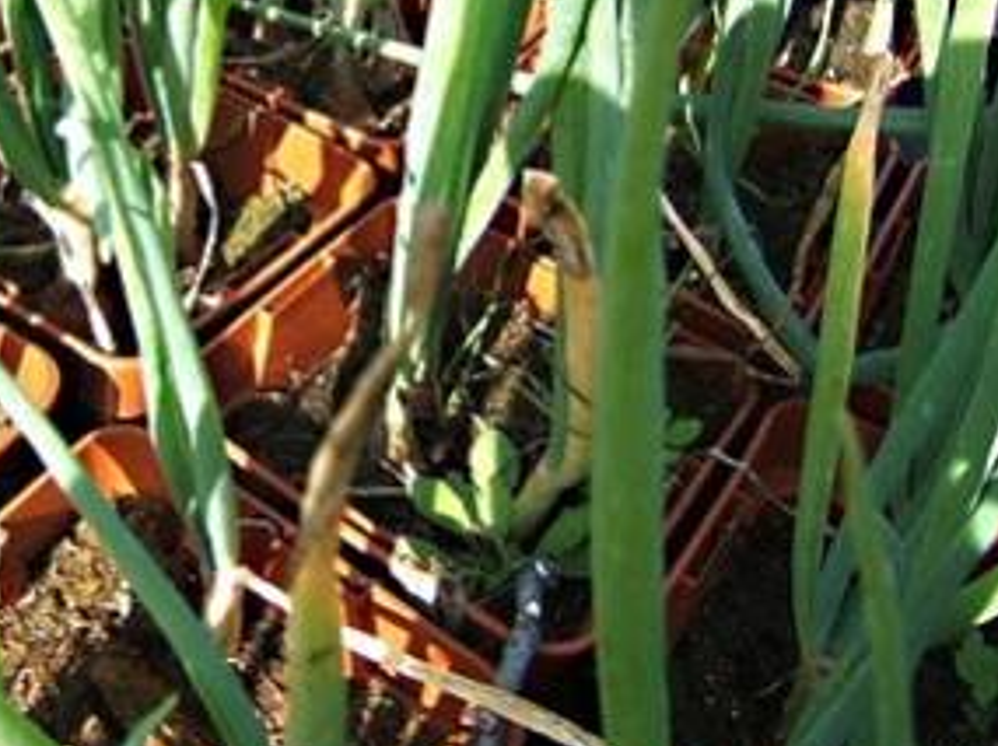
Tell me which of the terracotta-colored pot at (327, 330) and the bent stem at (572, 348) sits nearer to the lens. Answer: Looks like the bent stem.
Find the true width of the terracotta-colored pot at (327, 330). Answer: I'd say 2.8 in.
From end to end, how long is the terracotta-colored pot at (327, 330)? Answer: 4.0 in or so.
